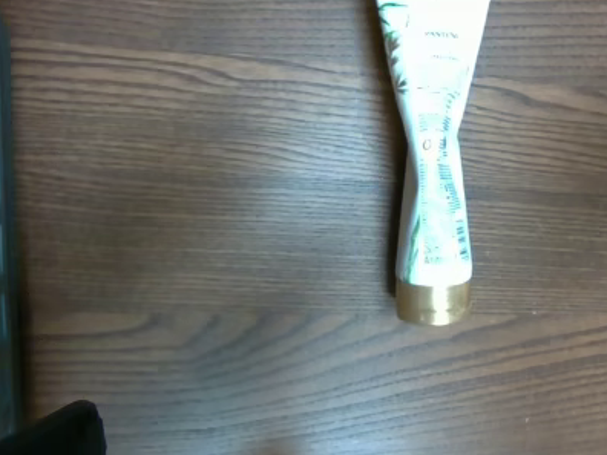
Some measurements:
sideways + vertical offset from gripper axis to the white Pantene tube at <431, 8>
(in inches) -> The gripper should go 1.7 in right and 2.9 in up.
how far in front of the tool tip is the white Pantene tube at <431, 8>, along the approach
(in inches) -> Approximately 9.6 in.
